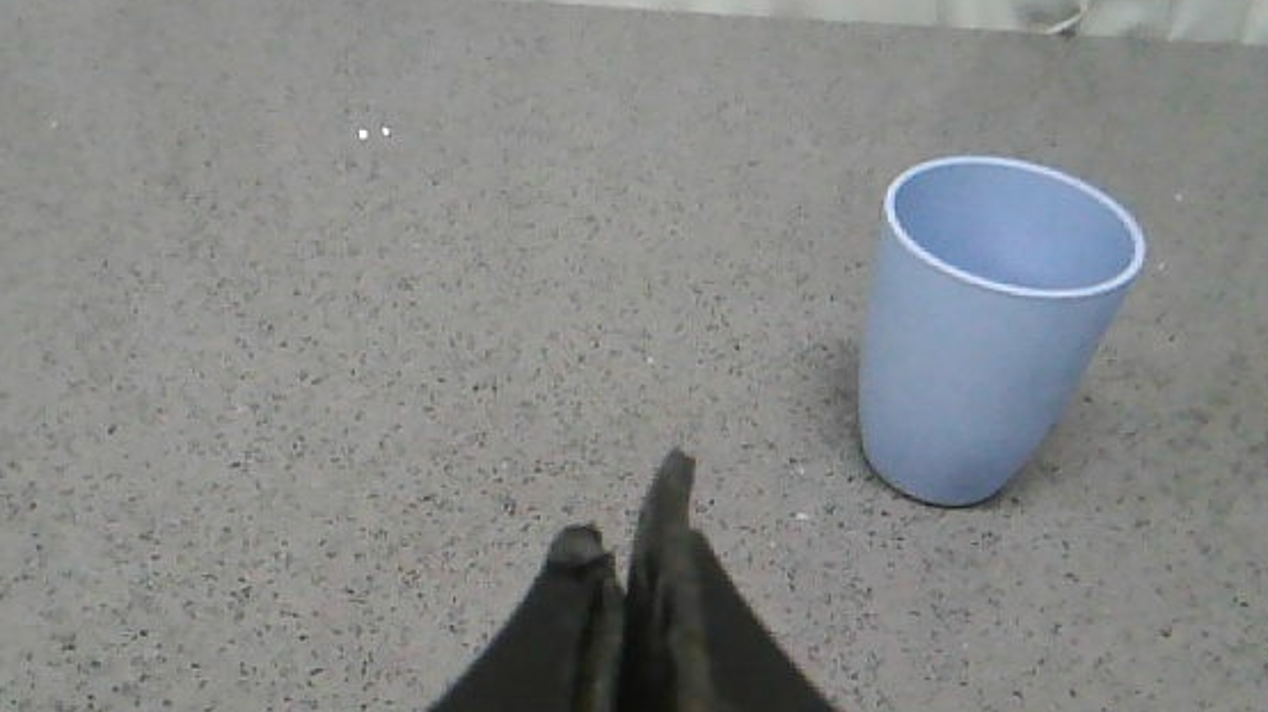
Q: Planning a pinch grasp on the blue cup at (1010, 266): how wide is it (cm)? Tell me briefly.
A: Just about 7.1 cm.
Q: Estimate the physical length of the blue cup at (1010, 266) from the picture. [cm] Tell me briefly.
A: Looks like 11.9 cm.
